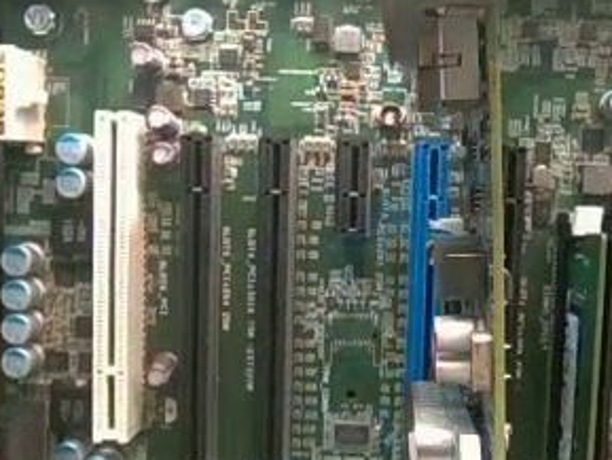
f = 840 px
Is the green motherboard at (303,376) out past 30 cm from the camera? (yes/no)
No.
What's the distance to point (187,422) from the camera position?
Close to 23.1 cm.
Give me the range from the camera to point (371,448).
23.0 cm.
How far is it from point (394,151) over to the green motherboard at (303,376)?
Around 6.7 cm, point to point.
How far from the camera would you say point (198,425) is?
23.1 cm, roughly.
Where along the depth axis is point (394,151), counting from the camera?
Its depth is about 22.6 cm.
